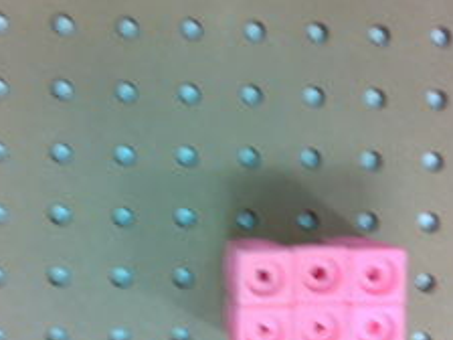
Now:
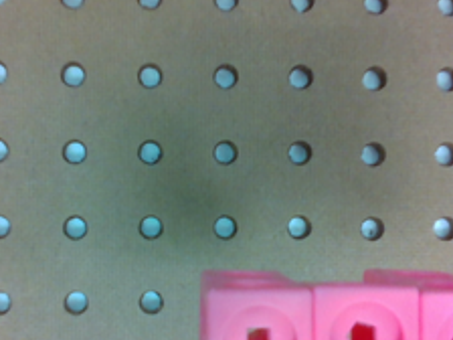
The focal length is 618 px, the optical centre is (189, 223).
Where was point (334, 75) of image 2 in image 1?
[342, 95]
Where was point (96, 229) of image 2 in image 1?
[139, 219]
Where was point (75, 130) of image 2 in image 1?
[126, 138]
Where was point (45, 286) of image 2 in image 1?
[98, 265]
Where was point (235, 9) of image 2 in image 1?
[262, 39]
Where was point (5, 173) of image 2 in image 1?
[67, 172]
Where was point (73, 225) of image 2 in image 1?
[121, 215]
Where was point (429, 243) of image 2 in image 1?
[417, 237]
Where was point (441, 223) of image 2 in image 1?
[427, 218]
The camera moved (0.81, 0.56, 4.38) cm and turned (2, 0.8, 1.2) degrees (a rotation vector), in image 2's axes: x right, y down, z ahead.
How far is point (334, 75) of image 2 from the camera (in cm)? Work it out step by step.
Match in image 1: (342, 95)
Lens distortion: small
Corrected for the turn = (342, 95) rotated by (-2, -0.8, -1.2) degrees = (329, 115)
Parallax in y = 115 - 75 = 40 px
Pixels from centre = 115 - 223 = -108 px
Depth = (focal length * move down - pixels from centre * move ahead) / parallax = (618 * 0.56 - (-108) * 4.38) / 40 = (346.08 - (-473.04)) / 40 = 819.12 / 40 = 20.5 cm
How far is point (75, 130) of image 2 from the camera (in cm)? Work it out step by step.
Match in image 1: (126, 138)
Lens distortion: small
Corrected for the turn = (126, 138) rotated by (-2, -0.8, -1.2) degrees = (116, 161)
Parallax in x = 116 - 75 = 41 px
Pixels from centre = 116 - 189 = -73 px
Depth = (focal length * move right - pixels from centre * move ahead) / parallax = (618 * 0.81 - (-73) * 4.38) / 41 = (500.58 - (-319.74)) / 41 = 820.32 / 41 = 20.0 cm
